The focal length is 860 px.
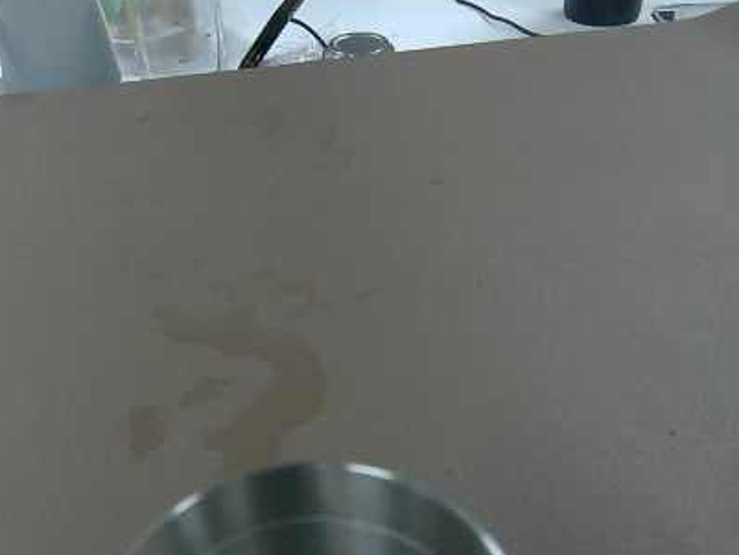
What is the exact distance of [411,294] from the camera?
32.7 cm

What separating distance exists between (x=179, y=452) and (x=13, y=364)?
8.0cm

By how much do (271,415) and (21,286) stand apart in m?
0.130

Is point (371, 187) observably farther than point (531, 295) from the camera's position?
Yes

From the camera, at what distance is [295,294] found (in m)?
0.328

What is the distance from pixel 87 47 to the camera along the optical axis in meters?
0.528

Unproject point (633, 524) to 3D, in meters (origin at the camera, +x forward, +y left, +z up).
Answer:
(0.241, -0.072, -0.068)

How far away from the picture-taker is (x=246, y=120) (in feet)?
1.480

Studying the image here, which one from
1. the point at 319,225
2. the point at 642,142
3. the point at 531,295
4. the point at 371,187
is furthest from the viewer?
the point at 642,142

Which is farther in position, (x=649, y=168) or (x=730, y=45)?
(x=730, y=45)

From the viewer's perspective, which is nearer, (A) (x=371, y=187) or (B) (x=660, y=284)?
(B) (x=660, y=284)

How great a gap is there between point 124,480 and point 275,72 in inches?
12.02

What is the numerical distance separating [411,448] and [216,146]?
222 millimetres

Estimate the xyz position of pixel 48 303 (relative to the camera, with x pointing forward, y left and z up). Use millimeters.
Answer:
(325, 125, -10)

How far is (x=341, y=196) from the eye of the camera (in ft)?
1.267

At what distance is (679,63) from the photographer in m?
0.492

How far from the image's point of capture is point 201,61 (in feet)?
1.793

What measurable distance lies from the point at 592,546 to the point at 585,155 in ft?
0.725

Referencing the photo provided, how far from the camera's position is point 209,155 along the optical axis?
0.420 metres

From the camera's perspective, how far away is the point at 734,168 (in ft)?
1.302

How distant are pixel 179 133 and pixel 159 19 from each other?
12.7cm

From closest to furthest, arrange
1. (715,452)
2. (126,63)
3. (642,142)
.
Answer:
1. (715,452)
2. (642,142)
3. (126,63)

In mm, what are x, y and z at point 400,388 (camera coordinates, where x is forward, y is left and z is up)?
(285, -10, -37)
